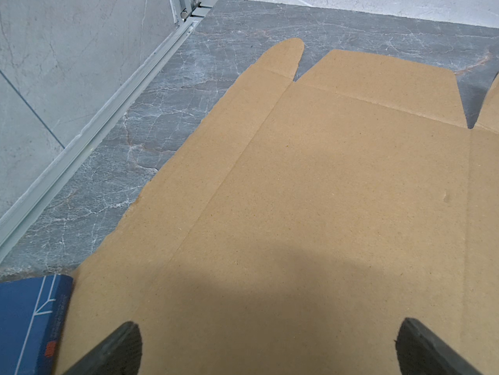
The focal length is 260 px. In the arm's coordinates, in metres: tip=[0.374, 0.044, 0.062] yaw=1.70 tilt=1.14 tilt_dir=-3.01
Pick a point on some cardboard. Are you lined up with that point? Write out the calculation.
Cardboard: at (333, 214)
Spot straight below the gripper: (269, 362)
Error right in the image ≈ 0.045 m
Error up in the image ≈ 0.079 m
Image right, in the arm's axes = (cos(yaw), sin(yaw)) = (cos(1.70), sin(1.70)) = (-0.129, 0.992)
Image up, in the arm's axes = (-sin(yaw), cos(yaw)) = (-0.992, -0.129)
Move = error right * image right + error up * image up = 0.045 * (-0.129, 0.992) + 0.079 * (-0.992, -0.129) = (-0.084, 0.034) m
New position = tip + move = (0.374, 0.044) + (-0.084, 0.034) = (0.290, 0.078) m
Distance to move = sqrt((-0.084)^2 + 0.034^2) = 0.091 m
Lined up (within 0.02 m)? 0.091 >= 0.02, so no
